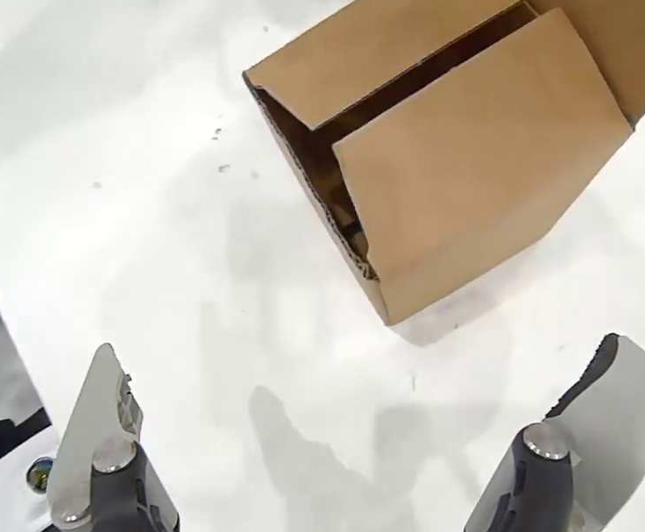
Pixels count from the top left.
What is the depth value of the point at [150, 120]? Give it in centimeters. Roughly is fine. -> approx. 27 centimeters
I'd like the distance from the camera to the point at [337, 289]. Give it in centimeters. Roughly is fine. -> approx. 20 centimeters
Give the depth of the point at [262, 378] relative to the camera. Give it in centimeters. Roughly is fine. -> approx. 20 centimeters
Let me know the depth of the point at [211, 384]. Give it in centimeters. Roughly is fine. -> approx. 21 centimeters
